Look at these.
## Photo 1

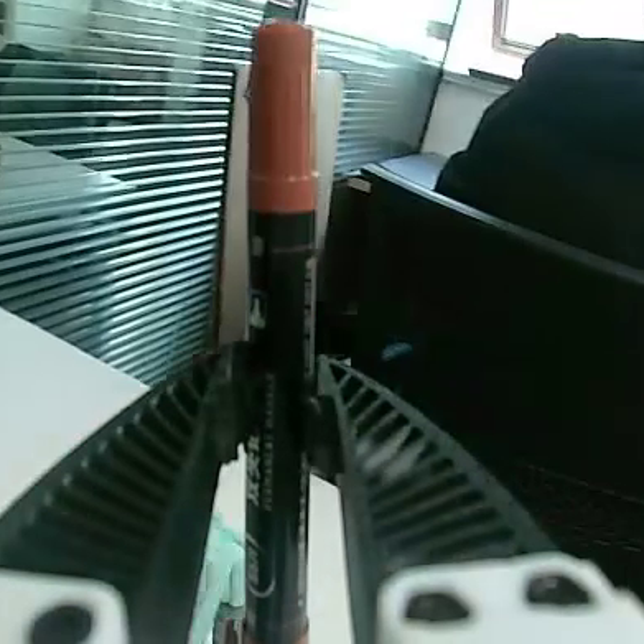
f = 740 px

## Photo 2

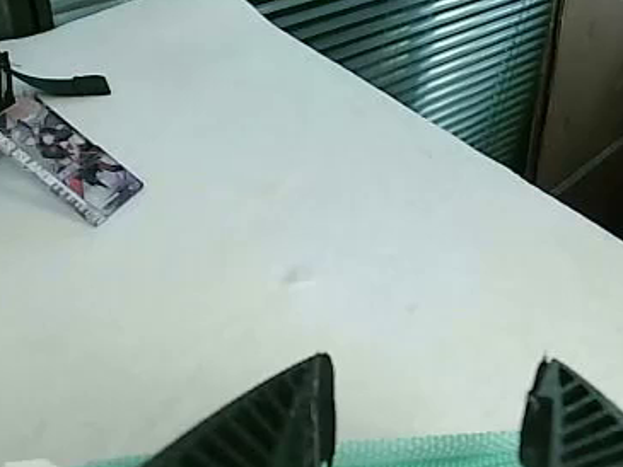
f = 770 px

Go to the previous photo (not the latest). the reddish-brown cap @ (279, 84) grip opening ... 1.0cm
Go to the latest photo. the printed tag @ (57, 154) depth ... 48.2cm
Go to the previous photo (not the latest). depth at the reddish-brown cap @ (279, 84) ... 11.3cm
